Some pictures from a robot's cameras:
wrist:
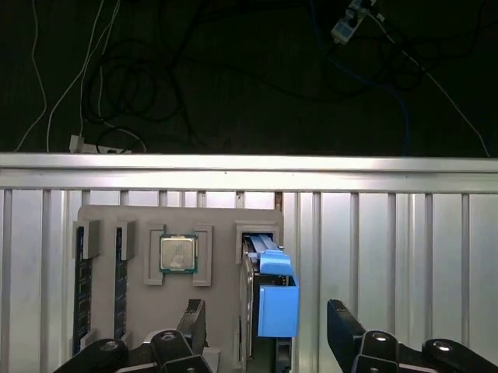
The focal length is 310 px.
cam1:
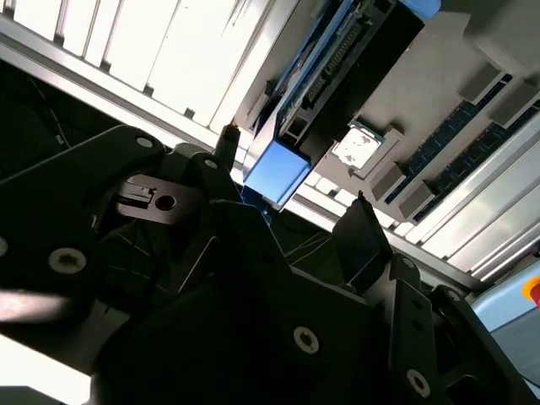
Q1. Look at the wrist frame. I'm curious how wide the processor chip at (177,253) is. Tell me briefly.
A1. Roughly 3.5 centimeters.

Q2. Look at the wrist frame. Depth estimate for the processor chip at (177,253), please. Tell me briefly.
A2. Approximately 29.5 centimeters.

